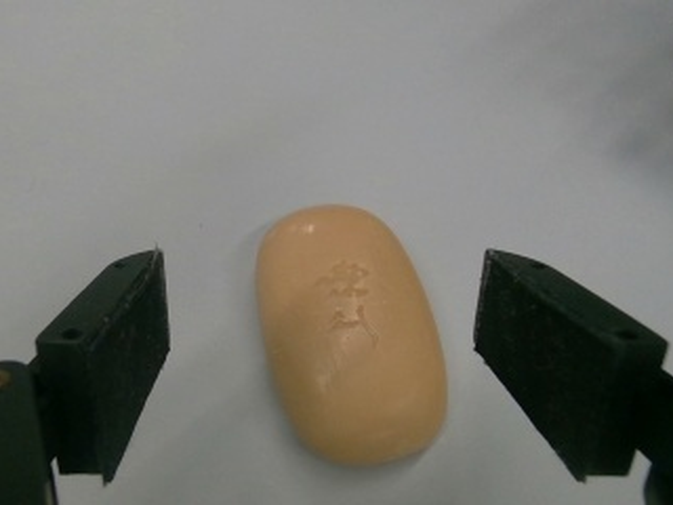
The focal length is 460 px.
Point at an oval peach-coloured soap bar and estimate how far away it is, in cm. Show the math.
Location: (350, 331)
Endpoints: (319, 207), (380, 463)
Size in the image = √((380 - 319)² + (463 - 207)²) = 263 px
Physical size ≈ 8.6 cm
Distance from the camera = focal length × physical size / size in the image = 460 × 8.6 / 263 = 15.0 cm
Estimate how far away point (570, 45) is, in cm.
24.5
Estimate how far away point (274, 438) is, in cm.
14.8
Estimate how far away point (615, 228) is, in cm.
18.8
